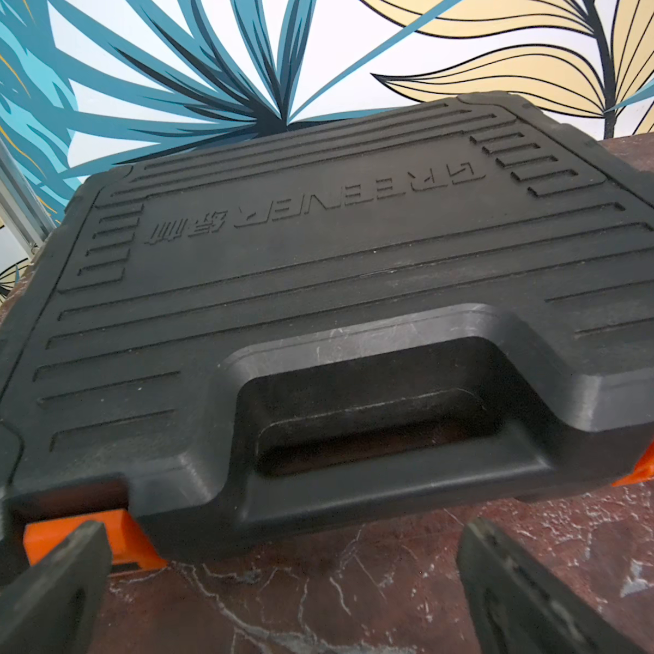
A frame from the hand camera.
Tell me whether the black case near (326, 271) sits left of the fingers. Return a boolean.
false
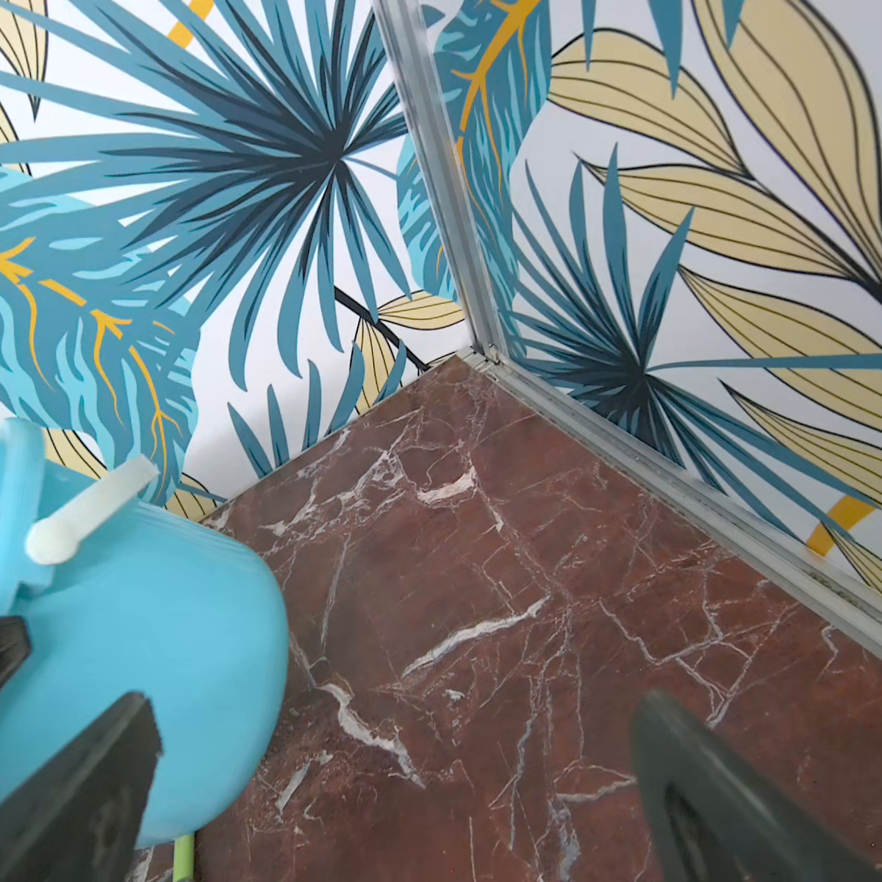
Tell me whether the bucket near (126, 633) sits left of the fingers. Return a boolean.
true
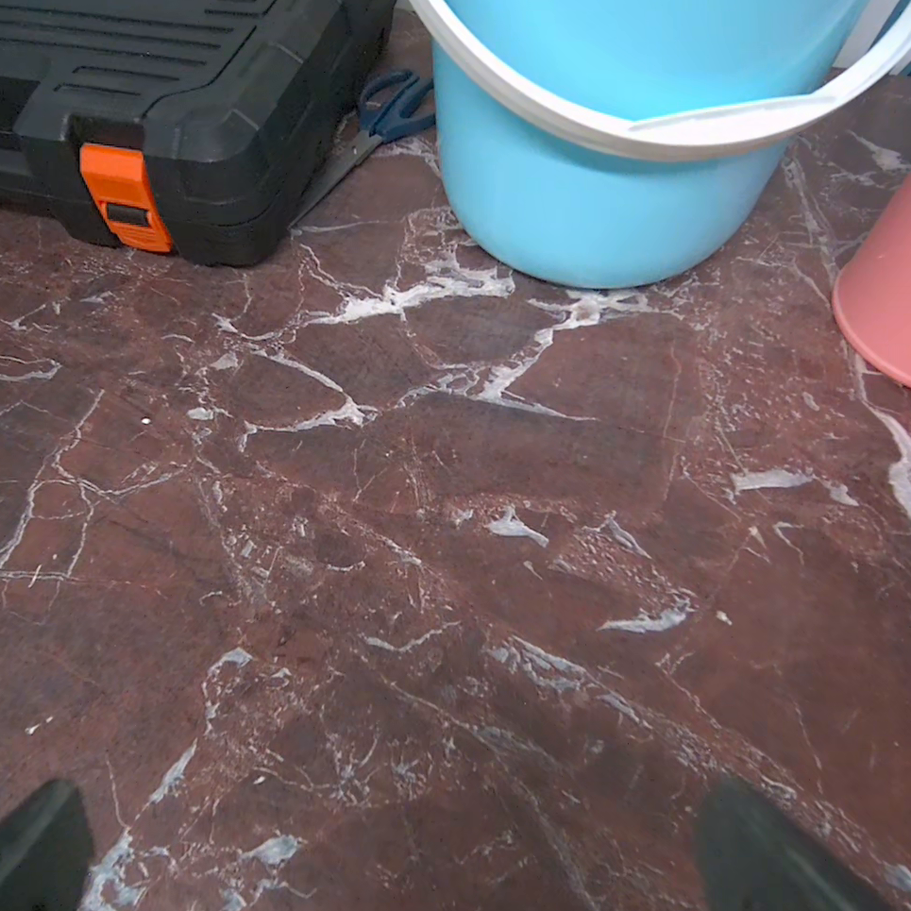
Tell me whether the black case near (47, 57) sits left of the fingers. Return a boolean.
true
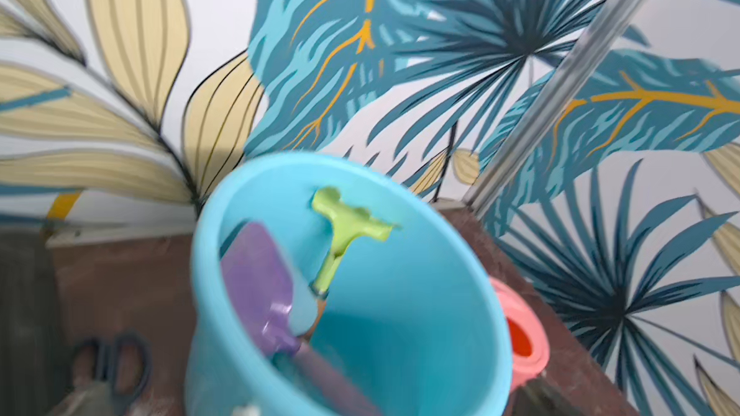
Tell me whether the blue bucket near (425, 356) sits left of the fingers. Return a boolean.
false
